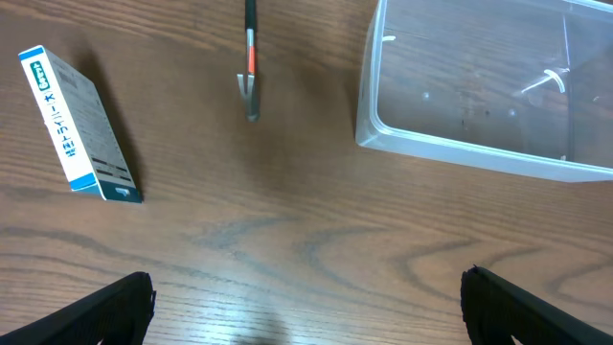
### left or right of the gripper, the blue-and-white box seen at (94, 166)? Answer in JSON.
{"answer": "left"}

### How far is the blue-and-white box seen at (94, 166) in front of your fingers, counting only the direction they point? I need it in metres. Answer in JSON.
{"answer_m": 0.167}

